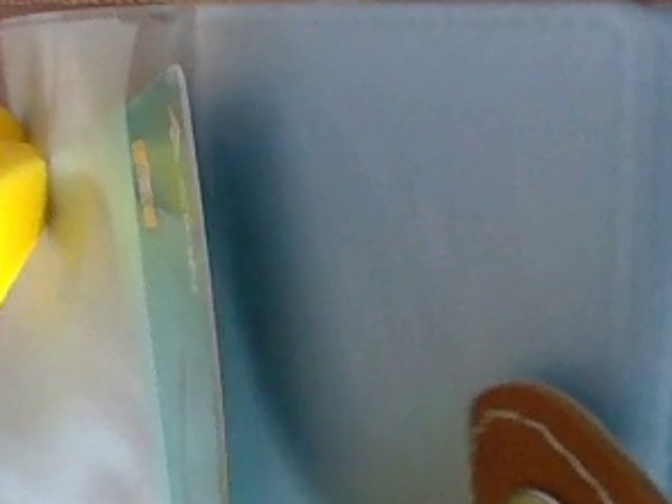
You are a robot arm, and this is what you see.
Q: Is the distance from the camera to point <462, 130> greater than the distance to point <130, 44>? True or false?
A: False
Q: Is the distance from the camera to point <284, 130> greater than the distance to point <670, 475>? True or false?
A: True
Q: Is the distance from the camera to point <607, 421> greater than the distance to point <296, 502>? True or false?
A: False
